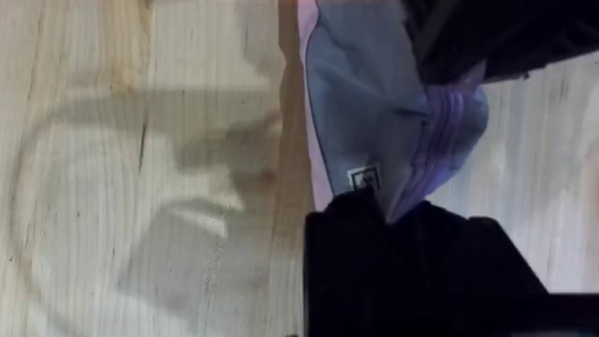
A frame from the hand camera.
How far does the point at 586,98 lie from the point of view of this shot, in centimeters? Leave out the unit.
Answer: 30.5
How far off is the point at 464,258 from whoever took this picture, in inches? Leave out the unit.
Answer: 5.4
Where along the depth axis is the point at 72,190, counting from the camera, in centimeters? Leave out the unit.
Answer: 21.4
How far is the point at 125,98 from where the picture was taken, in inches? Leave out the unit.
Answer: 8.6
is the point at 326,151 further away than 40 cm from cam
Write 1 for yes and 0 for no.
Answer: 0
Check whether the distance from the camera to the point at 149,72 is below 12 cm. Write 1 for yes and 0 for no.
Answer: 0
